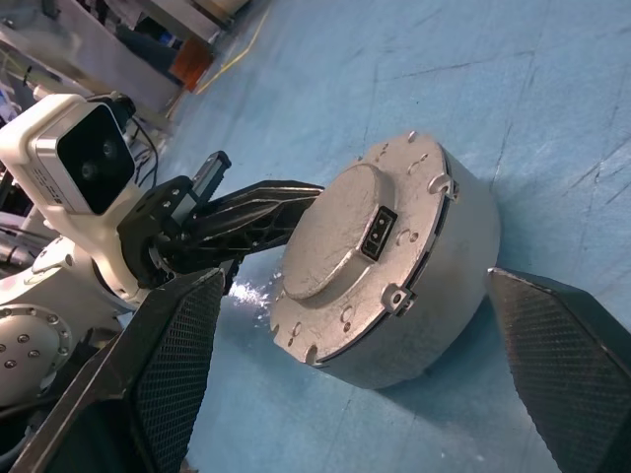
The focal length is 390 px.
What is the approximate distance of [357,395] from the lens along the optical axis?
0.160 metres

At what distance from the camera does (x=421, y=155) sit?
130 mm

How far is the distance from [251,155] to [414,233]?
0.314 metres

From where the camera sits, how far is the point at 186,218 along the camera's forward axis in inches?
7.79

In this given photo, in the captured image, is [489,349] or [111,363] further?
[489,349]

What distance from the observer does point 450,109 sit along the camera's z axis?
0.195 m

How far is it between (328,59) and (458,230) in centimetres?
29.0

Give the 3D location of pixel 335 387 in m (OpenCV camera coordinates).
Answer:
(0.011, 0.065, 0.171)

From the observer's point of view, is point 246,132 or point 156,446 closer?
point 156,446

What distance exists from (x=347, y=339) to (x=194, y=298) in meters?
0.049

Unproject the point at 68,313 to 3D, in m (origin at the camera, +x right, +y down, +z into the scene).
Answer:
(-0.147, 0.045, 0.235)

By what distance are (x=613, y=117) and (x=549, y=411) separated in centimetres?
10.7

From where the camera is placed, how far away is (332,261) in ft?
0.418

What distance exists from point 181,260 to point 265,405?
87mm

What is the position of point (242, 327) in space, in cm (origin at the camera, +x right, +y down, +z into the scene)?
(-4.5, 5.8, 25.8)

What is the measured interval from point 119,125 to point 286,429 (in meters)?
0.173

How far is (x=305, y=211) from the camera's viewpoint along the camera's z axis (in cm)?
16.9

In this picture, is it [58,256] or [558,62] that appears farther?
[58,256]

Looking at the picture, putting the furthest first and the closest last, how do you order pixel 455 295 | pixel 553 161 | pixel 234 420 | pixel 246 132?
pixel 246 132 > pixel 234 420 > pixel 553 161 > pixel 455 295

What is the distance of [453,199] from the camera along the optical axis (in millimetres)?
112

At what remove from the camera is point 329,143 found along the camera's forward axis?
278 millimetres

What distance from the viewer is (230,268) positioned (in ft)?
0.701

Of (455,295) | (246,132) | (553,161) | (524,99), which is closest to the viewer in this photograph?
(455,295)
